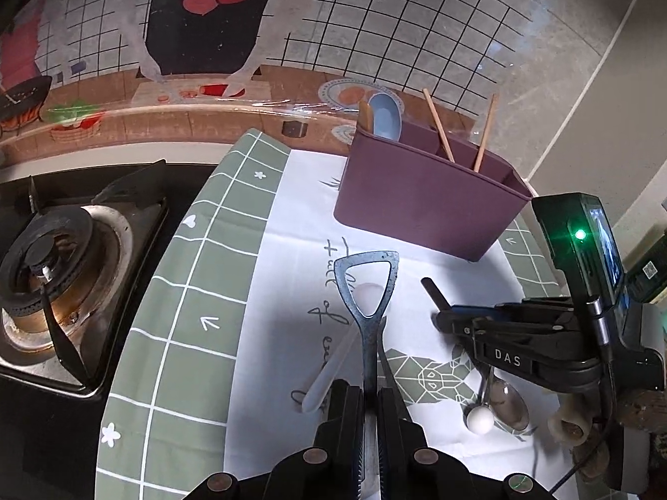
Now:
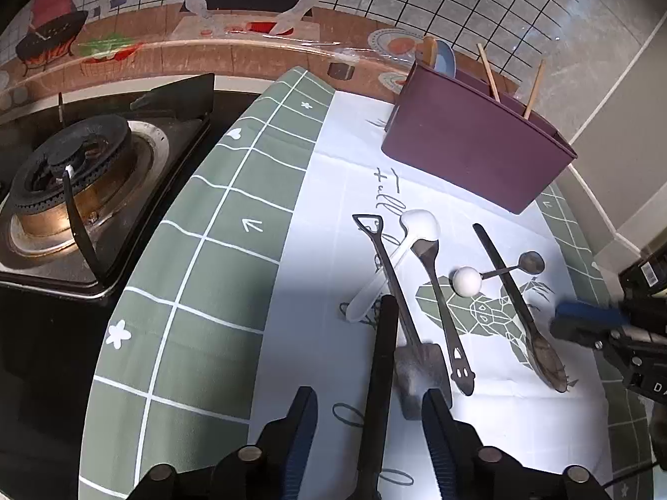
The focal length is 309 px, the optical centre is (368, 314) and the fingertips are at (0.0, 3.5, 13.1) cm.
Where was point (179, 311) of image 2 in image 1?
[156, 412]
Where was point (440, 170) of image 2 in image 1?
[392, 230]
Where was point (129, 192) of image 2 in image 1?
[102, 289]
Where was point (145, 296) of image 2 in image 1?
[126, 401]
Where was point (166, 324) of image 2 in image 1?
[146, 424]
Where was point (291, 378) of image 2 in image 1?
[253, 461]
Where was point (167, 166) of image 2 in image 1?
[133, 259]
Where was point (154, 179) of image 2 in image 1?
[123, 275]
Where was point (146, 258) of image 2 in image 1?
[123, 365]
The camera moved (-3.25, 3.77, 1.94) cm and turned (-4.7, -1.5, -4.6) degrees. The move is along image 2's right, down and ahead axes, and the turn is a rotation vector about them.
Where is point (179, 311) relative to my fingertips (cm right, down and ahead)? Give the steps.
In image 1: (156, 412)
Lens distortion: too large to triangulate
Estimated depth ≈ 13.4 cm
Right of the camera ≈ -9.4 cm
Down from the camera ≈ -0.2 cm
From the fingertips = (right, down, depth) − fingertips = (-9.4, -0.2, 13.4) − (0.0, 3.5, 13.1) = (-9.4, -3.7, 0.3) cm
Is that point where the fingertips would close? no
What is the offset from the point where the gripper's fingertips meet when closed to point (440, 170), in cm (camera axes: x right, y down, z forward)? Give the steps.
In image 1: (392, 230)
Lens distortion: too large to triangulate
Estimated depth ≈ 28.4 cm
Right of the camera ≈ 7.4 cm
Down from the camera ≈ -14.7 cm
From the fingertips = (right, down, depth) − fingertips = (7.4, -14.7, 28.4) − (0.0, 3.5, 13.1) = (7.4, -18.2, 15.3) cm
Is that point where the fingertips would close? no
